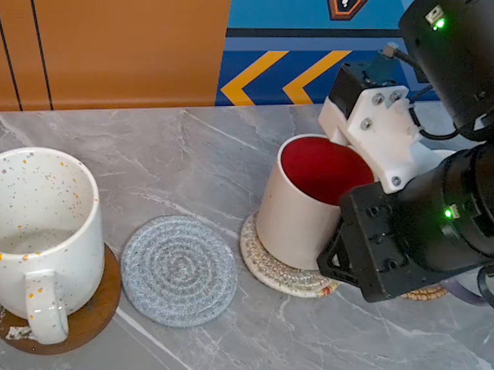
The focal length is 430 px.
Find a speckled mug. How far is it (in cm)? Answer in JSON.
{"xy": [30, 226], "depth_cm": 35.2}
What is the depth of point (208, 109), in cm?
52.2
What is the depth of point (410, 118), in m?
0.271
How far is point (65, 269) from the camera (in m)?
0.277
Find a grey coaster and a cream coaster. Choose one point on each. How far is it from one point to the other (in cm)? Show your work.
Grey coaster: pixel (178, 270), depth ≈ 37.9 cm
Cream coaster: pixel (282, 281), depth ≈ 38.1 cm
Offset in the image plane ≈ 9.3 cm
Depth offset = 38.1 − 37.9 = 0.2 cm
Total distance = √(offset in the image plane² + depth offset²) = √(9.3² + 0.2²) = 9.3 cm
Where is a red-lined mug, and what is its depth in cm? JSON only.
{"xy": [301, 213], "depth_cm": 33.2}
